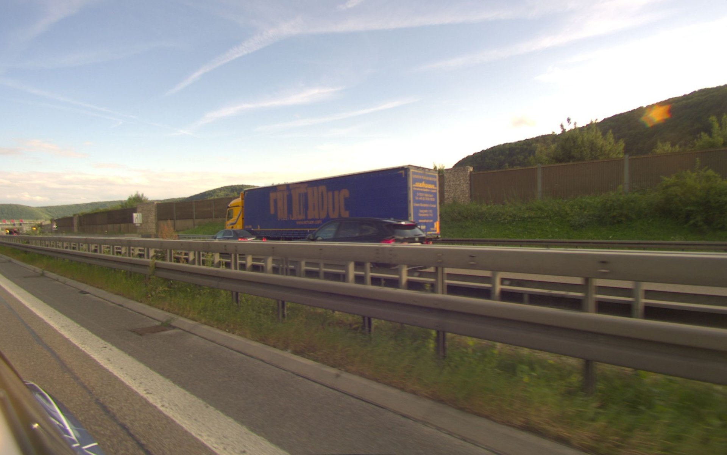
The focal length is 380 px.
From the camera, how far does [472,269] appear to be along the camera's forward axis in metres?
3.37

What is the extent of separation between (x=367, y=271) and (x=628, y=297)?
353 cm

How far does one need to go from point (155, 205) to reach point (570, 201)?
202 ft

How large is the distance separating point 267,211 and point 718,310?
22547 mm

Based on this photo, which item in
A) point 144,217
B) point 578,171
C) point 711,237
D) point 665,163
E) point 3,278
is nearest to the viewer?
point 3,278

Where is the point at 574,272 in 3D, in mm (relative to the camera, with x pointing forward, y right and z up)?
(2850, 1634, -339)

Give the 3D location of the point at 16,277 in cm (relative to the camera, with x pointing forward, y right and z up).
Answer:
(1303, -1178, -173)

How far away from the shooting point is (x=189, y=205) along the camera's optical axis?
192 feet

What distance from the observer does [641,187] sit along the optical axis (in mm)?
22377

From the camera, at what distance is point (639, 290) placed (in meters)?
3.48

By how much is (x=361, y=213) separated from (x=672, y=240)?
15179 millimetres

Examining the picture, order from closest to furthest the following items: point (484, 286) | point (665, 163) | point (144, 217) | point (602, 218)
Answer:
point (484, 286) → point (602, 218) → point (665, 163) → point (144, 217)

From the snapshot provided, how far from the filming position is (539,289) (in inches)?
174

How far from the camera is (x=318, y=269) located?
23.2 feet

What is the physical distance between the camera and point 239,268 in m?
8.29

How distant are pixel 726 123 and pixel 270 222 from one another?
28882 millimetres

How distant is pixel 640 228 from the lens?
19.9 m

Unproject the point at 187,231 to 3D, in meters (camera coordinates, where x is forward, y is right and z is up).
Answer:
(58.21, -26.32, -0.80)

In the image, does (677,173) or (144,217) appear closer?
(677,173)

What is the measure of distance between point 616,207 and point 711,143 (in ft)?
30.5

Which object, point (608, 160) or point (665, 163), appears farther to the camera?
point (608, 160)

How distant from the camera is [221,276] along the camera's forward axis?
1185cm

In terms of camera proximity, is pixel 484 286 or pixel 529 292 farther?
pixel 484 286
